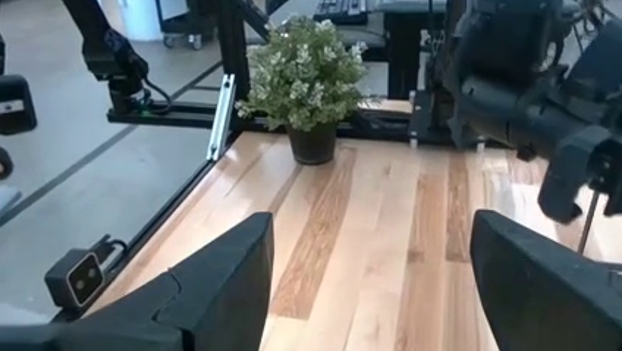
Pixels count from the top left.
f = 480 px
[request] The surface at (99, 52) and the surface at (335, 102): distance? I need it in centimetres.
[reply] 47.8 centimetres
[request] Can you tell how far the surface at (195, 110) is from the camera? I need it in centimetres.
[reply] 94.1 centimetres
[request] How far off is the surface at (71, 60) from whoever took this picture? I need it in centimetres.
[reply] 428.2 centimetres
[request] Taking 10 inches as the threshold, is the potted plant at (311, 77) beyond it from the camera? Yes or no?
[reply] Yes
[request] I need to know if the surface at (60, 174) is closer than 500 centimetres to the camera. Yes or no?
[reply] Yes
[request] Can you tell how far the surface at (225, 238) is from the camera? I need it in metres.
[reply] 0.091 metres
